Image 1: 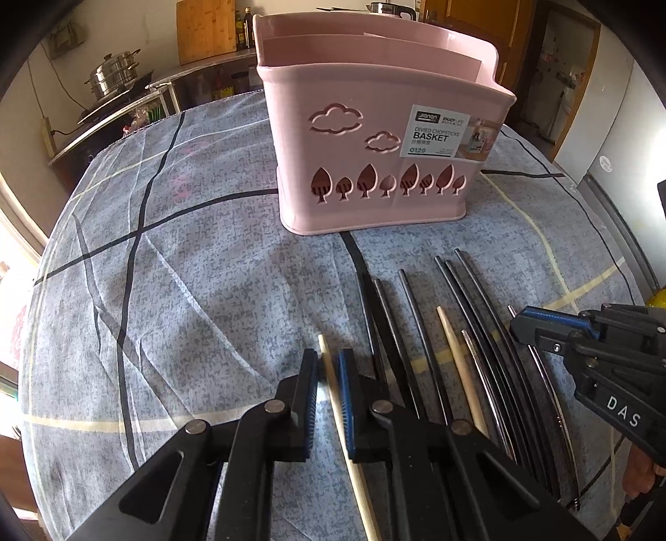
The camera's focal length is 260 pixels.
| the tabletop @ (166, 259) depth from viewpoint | 0.156 meters. |
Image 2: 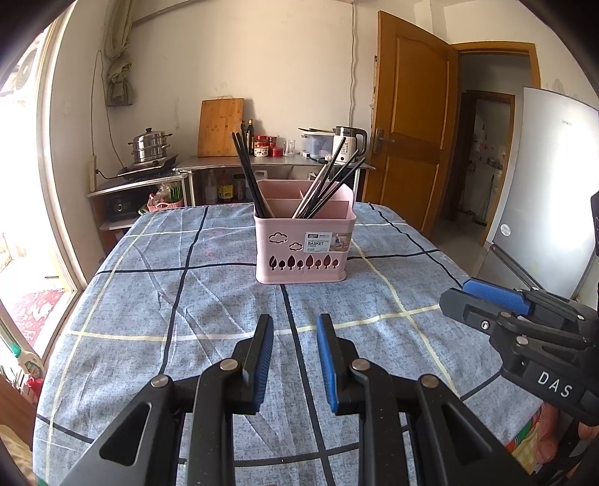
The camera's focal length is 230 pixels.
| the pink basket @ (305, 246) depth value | 0.339 meters. |
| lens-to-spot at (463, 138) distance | 2.182 meters. |
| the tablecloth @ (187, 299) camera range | 0.314 meters. |
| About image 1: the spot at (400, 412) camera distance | 0.074 meters. |
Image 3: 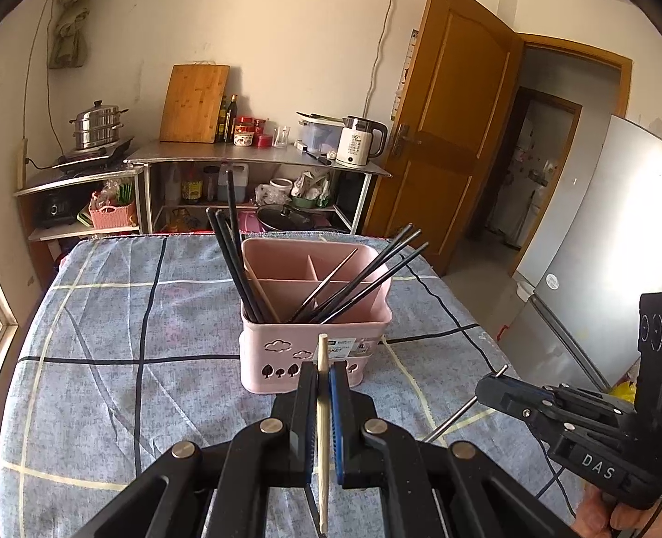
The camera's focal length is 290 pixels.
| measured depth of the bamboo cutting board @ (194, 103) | 1.166 meters. |
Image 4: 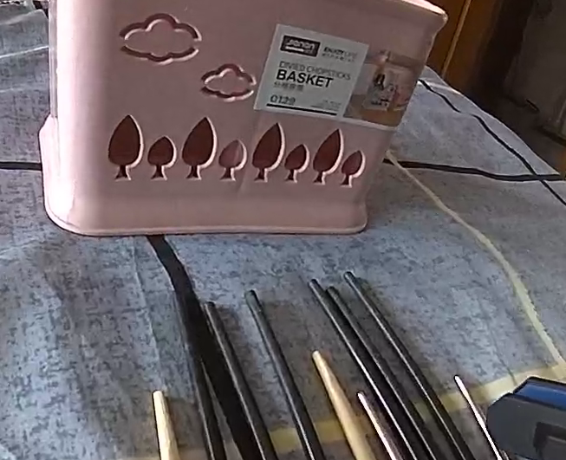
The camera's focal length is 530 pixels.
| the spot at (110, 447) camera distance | 0.127 meters. |
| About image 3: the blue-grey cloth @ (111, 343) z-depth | 0.277 meters. |
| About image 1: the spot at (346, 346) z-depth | 0.130 meters. |
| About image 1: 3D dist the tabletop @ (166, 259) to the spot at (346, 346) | 0.139 meters. |
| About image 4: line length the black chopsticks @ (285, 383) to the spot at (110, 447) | 0.058 meters. |
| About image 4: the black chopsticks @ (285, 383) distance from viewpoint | 0.161 meters. |
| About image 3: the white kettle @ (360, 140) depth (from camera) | 1.194 meters. |
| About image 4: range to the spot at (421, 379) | 0.185 meters. |
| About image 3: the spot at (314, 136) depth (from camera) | 1.353 meters. |
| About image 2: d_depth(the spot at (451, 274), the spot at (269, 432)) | 0.226 meters. |
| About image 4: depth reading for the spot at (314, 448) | 0.146 meters. |
